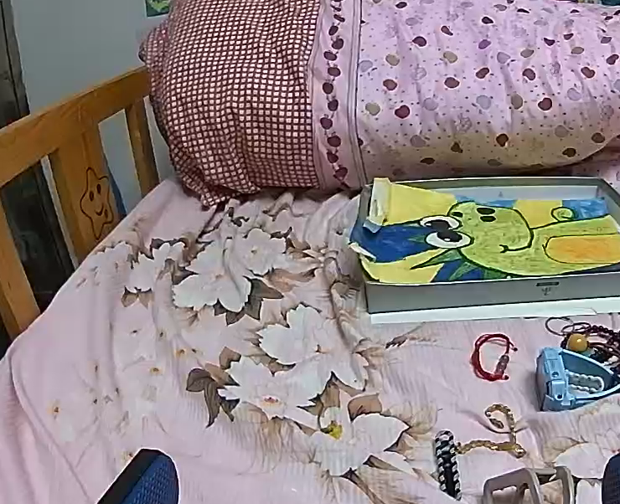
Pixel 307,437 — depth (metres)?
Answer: That's 0.342 metres.
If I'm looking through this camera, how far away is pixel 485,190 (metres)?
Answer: The depth is 0.685 metres.
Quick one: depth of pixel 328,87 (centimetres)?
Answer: Somewhere near 68.1 centimetres.
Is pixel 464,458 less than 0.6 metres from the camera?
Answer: yes
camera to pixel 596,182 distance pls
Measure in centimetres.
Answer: Roughly 65.1 centimetres.
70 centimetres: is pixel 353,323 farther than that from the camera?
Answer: no
